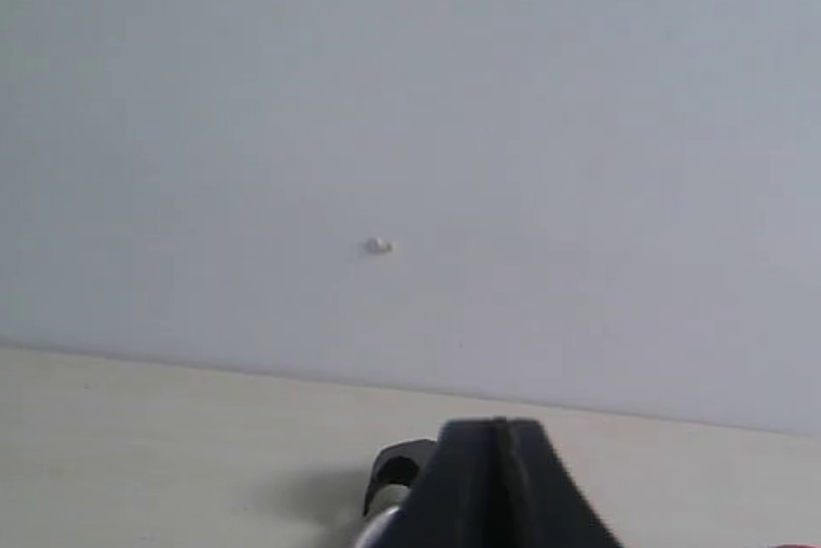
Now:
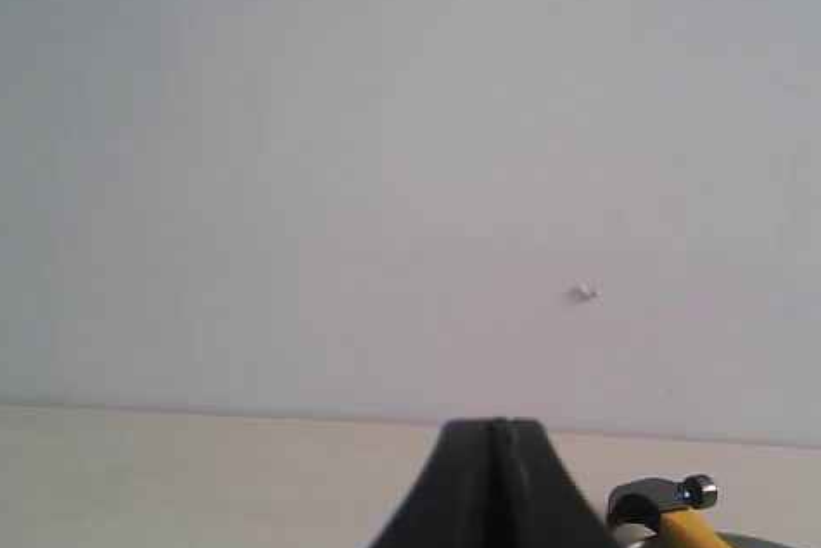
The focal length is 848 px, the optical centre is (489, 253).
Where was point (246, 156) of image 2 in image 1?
[1, 54]
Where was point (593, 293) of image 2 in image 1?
[389, 246]
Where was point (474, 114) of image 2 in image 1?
[278, 46]
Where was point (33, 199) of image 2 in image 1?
out of view
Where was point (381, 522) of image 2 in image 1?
[129, 476]
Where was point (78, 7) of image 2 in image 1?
out of view
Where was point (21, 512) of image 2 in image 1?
out of view
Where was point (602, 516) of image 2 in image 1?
[368, 473]
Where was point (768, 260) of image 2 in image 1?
[559, 231]
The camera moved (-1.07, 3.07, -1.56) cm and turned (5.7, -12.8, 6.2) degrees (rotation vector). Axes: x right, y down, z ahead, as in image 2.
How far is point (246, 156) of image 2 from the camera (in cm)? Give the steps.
Match in image 1: (1, 54)
Lens distortion: small
Corrected for the turn = (1, 54) rotated by (-5.7, 12.8, -6.2) degrees = (221, 194)
Shift in y = 194 − 156 = 38 px
Pixels from centre = 194 − 253 = -59 px
Depth = (focal length × move down − pixels from centre × move ahead) / shift = (848 × 3.07 − (-59) × (-1.56)) / 38 = (2603.36 − 92.04) / 38 = 2511.32 / 38 = 66.1 cm
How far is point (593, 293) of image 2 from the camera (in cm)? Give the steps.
Match in image 1: (389, 246)
Lens distortion: small
Corrected for the turn = (389, 246) rotated by (-5.7, 12.8, -6.2) degrees = (583, 331)
Shift in y = 331 − 293 = 38 px
Pixels from centre = 331 − 253 = 78 px
Depth = (focal length × move down − pixels from centre × move ahead) / shift = (848 × 3.07 − 78 × (-1.56)) / 38 = (2603.36 − (-121.68)) / 38 = 2725.04 / 38 = 71.7 cm
